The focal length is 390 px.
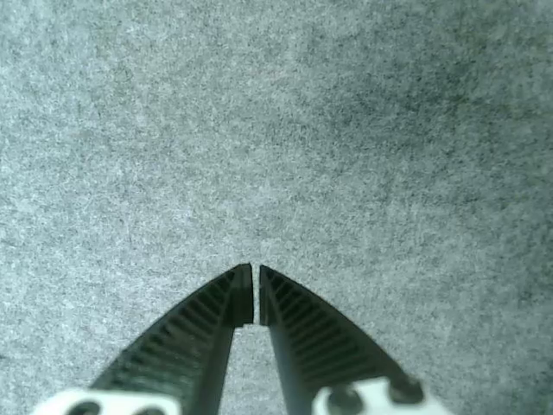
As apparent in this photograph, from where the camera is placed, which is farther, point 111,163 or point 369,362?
point 111,163

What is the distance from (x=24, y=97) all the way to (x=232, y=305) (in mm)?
185

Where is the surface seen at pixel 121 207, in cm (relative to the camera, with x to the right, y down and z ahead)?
(-8.8, -0.1, 22.5)

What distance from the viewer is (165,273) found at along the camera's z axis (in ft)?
0.76

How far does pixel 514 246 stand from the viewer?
8.26 inches

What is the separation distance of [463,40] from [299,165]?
99mm

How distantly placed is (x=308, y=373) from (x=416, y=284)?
156 mm

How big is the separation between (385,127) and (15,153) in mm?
206

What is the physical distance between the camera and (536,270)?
21.2 cm

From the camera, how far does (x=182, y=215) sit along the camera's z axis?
0.22 m

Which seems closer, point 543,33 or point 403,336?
point 543,33

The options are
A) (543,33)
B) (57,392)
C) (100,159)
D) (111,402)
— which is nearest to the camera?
(111,402)

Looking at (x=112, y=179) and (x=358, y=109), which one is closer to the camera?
(x=358, y=109)

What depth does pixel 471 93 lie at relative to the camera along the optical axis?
0.634 feet

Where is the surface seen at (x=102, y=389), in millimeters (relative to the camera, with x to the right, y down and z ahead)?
(-33, 35, 75)

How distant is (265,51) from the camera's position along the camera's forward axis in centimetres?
19.7

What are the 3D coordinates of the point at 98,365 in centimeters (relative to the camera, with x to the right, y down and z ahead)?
(-11.4, 10.1, 25.1)

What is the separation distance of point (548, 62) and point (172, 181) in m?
0.20

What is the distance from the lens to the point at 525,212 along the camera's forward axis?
0.673ft

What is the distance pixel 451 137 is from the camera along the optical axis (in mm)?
199

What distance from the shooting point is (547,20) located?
183 mm

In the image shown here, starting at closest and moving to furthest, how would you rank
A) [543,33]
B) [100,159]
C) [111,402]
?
[111,402], [543,33], [100,159]

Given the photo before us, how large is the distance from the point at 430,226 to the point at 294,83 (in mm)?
105
